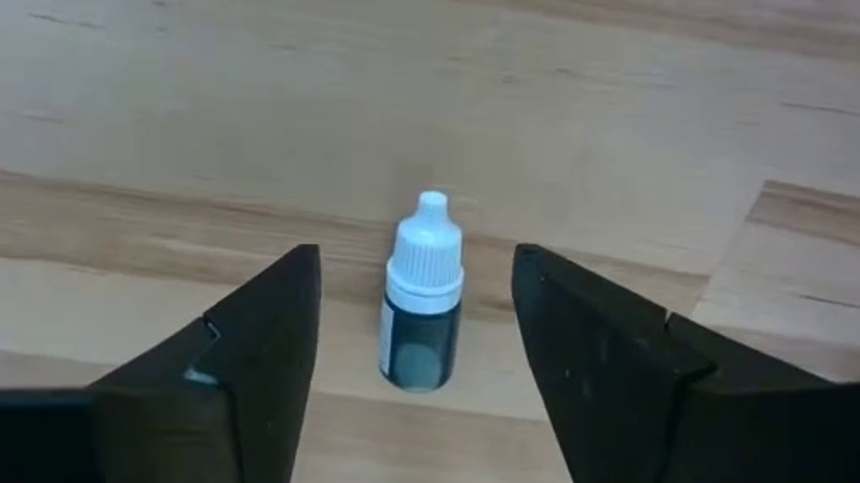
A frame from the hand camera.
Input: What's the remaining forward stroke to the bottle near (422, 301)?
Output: About 1.1 centimeters
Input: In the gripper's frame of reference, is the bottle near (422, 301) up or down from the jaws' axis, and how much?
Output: Down: 1.3 centimeters
